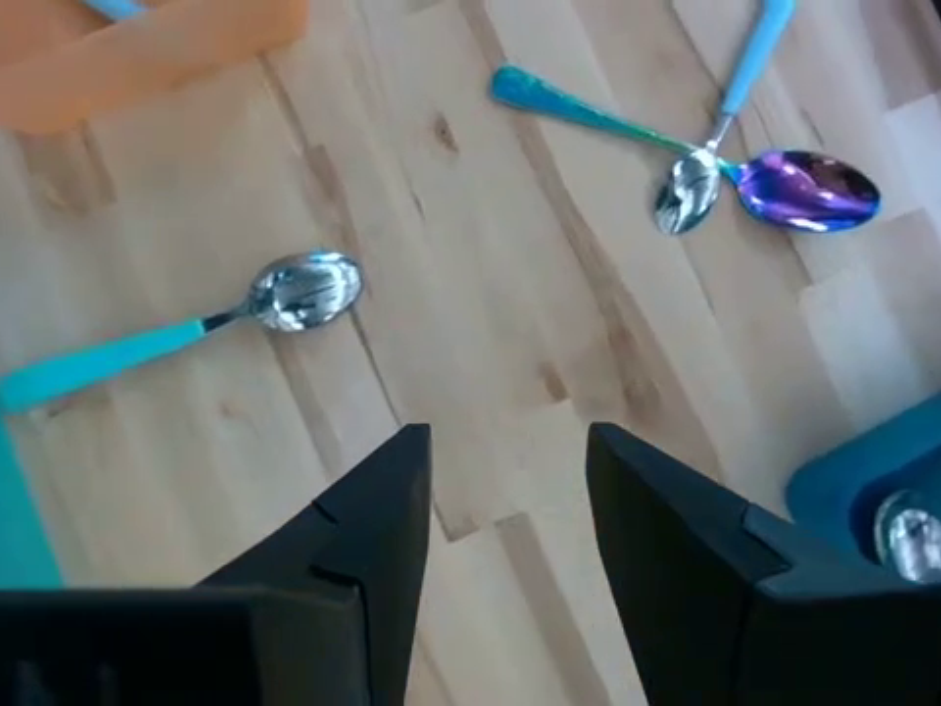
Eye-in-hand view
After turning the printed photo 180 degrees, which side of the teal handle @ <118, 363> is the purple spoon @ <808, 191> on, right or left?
Left.

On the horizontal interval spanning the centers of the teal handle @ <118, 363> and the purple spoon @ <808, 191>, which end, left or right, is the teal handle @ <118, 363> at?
Left.

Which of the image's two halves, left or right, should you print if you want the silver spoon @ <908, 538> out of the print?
Left.

